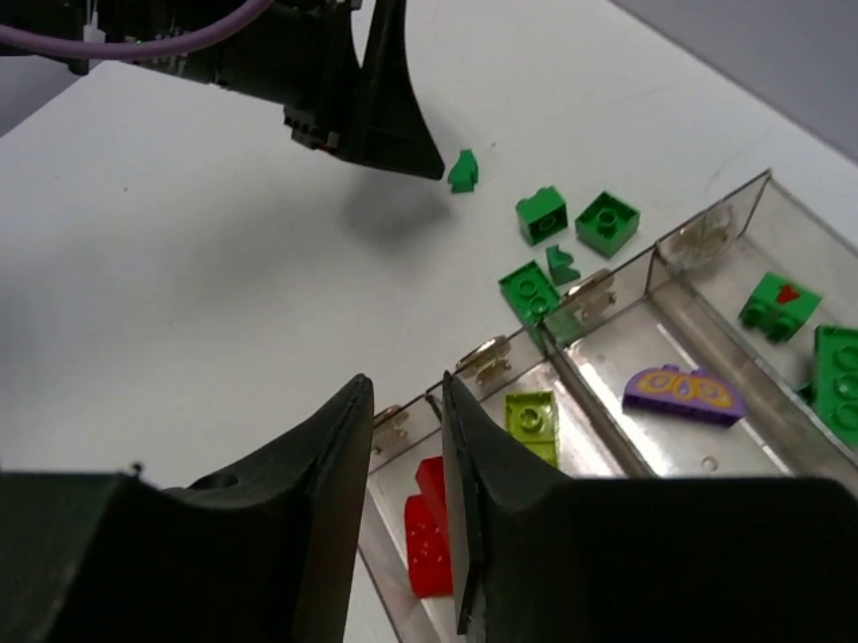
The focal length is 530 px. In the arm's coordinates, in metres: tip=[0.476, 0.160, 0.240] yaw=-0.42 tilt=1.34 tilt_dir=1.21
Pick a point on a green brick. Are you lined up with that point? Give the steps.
Green brick: at (779, 307)
Spot straight below the gripper: (506, 493)
Error right in the image ≈ 0.169 m
Error up in the image ≈ 0.092 m
Image right, in the arm's axes = (cos(yaw), sin(yaw)) = (cos(-0.42), sin(-0.42)) = (0.913, -0.408)
Image up, in the arm's axes = (-sin(yaw), cos(yaw)) = (0.408, 0.913)
Move = error right × image right + error up × image up = 0.169 × (0.913, -0.408) + 0.092 × (0.408, 0.913) = (0.192, 0.015) m
New position = tip + move = (0.476, 0.160) + (0.192, 0.015) = (0.668, 0.175) m
Length of the move = √(0.192² + 0.015²) = 0.193 m
Lined up (within 0.02 m)? 0.193 ≥ 0.02, so no
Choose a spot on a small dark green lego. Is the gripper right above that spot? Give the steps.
Small dark green lego: at (609, 221)
Spot straight below the gripper: (506, 493)
Error right in the image ≈ 0.088 m
Error up in the image ≈ 0.181 m
Image right, in the arm's axes = (cos(yaw), sin(yaw)) = (cos(-0.42), sin(-0.42)) = (0.913, -0.408)
Image up, in the arm's axes = (-sin(yaw), cos(yaw)) = (0.408, 0.913)
Move = error right × image right + error up × image up = 0.088 × (0.913, -0.408) + 0.181 × (0.408, 0.913) = (0.154, 0.129) m
New position = tip + move = (0.476, 0.160) + (0.154, 0.129) = (0.630, 0.289) m
Length of the move = √(0.154² + 0.129²) = 0.201 m
Lined up (within 0.02 m)? 0.201 ≥ 0.02, so no
